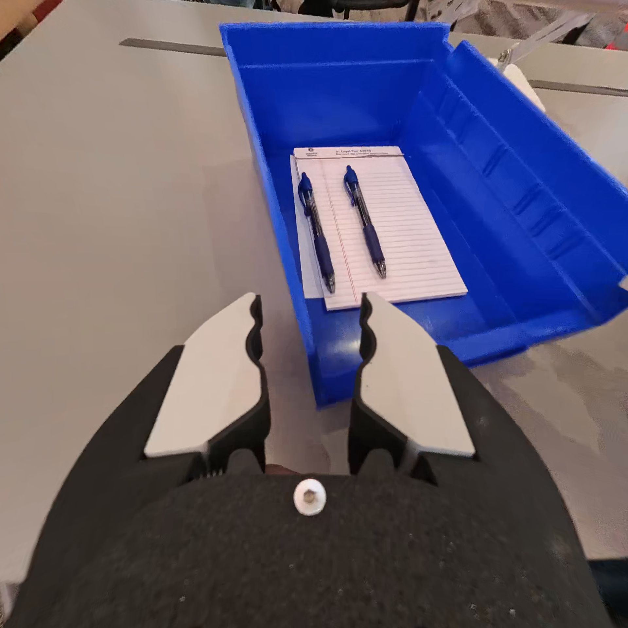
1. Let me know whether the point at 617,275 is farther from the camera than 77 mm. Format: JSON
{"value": true}
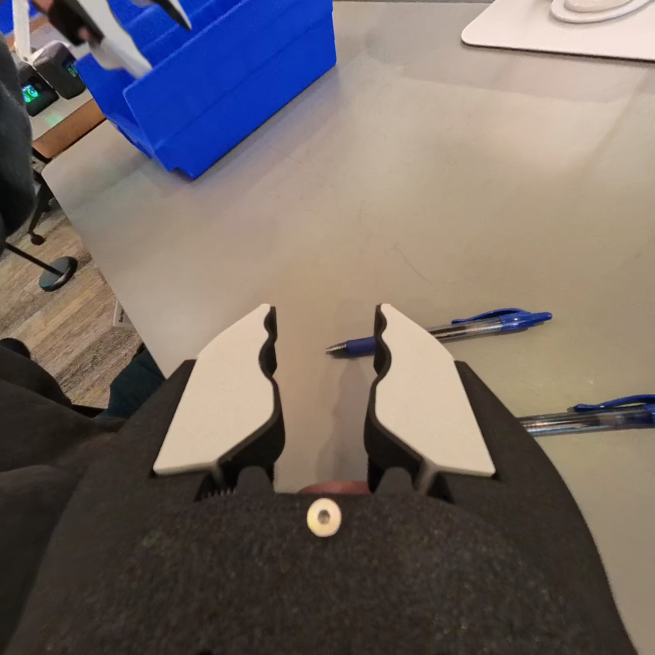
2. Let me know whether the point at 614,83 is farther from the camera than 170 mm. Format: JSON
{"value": true}
